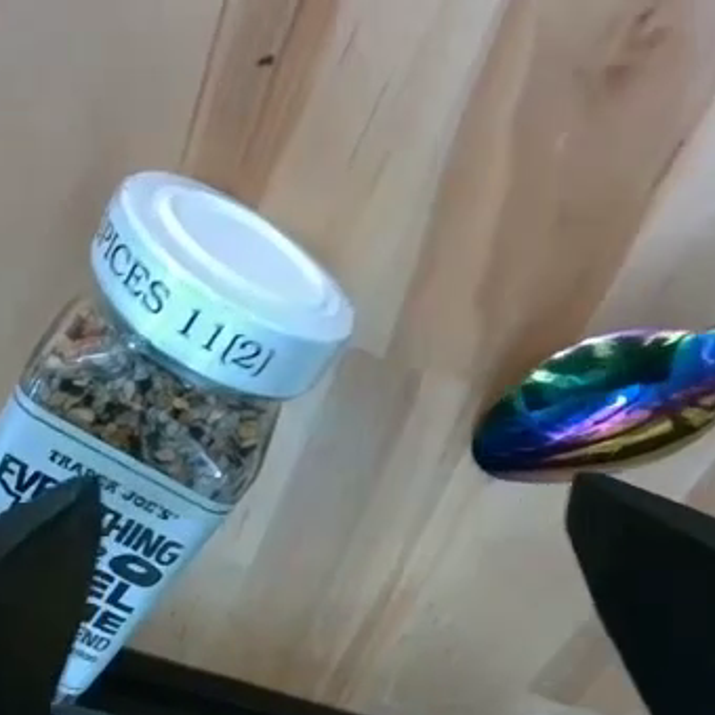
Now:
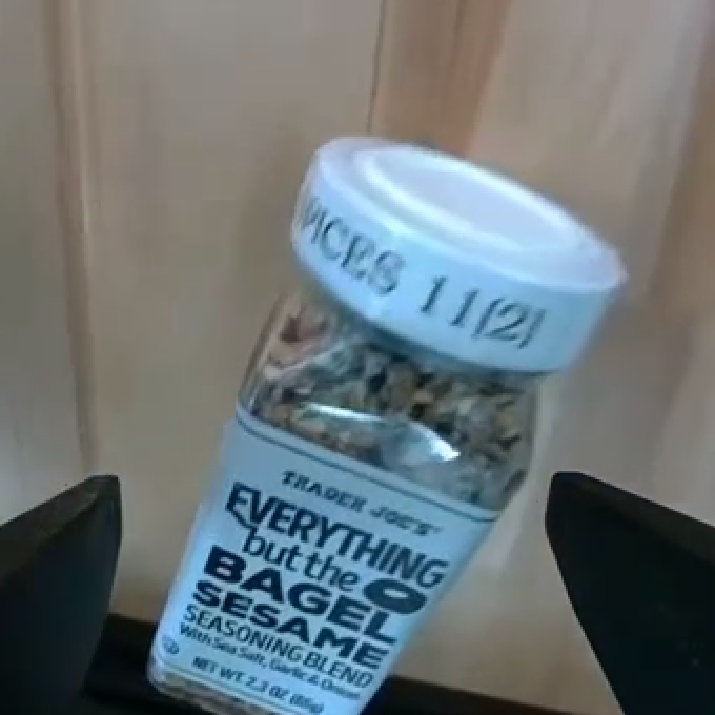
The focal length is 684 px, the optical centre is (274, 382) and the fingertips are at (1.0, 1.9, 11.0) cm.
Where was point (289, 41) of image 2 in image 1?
[122, 75]
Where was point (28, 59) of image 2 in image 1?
out of view
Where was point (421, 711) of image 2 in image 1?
[141, 680]
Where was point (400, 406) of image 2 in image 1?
[161, 408]
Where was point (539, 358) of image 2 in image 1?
[269, 386]
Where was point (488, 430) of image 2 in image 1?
[231, 438]
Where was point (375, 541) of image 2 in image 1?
[123, 520]
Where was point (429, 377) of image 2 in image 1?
[188, 388]
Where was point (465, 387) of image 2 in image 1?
[216, 401]
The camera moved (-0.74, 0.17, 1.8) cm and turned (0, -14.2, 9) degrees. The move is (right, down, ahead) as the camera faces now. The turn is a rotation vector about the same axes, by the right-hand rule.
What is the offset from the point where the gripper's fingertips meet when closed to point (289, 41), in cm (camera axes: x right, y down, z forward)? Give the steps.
Match in image 1: (122, 75)
Lens distortion: small
Without the rotation = (122, 75) rotated by (0, 14.2, -9) degrees = (249, 98)
Shift in y = 98 - 41 = 57 px
Pixels from centre = 98 - 382 = -284 px
Depth = (focal length · move down - pixels from centre · move ahead) / shift = (684 · 0.17 - (-284) · 1.8) / 57 = (116.28 - (-511.2)) / 57 = 627.48 / 57 = 11.0 cm
Right of the camera = (x - centre x) · depth / focal length = (289 - 274) · 11.0 / 684 = 0.2 cm
Down from the camera = (y - centre y) · depth / focal length = (41 - 382) · 11.0 / 684 = -5.5 cm
From the fingertips = (right, down, depth) - fingertips = (0.2, -5.5, 11.0) - (1.0, 1.9, 11.0) = (-0.8, -7.4, 0.0) cm
If I closed now, would that point be between the fingertips? no
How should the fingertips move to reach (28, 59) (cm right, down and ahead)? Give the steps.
Match in image 1: out of view, so can't triangulate
Depth by eye ≈ 11.7 cm
Right of the camera = (x - centre x) · depth / focal length = (28 - 274) · 11.7 / 684 = -4.2 cm
Down from the camera = (y - centre y) · depth / focal length = (59 - 382) · 11.7 / 684 = -5.5 cm
From the fingertips = (right, down, depth) - fingertips = (-4.2, -5.5, 11.7) - (1.0, 1.9, 11.0) = (-5.2, -7.4, 0.7) cm
If I closed now, would that point be between the fingertips? no
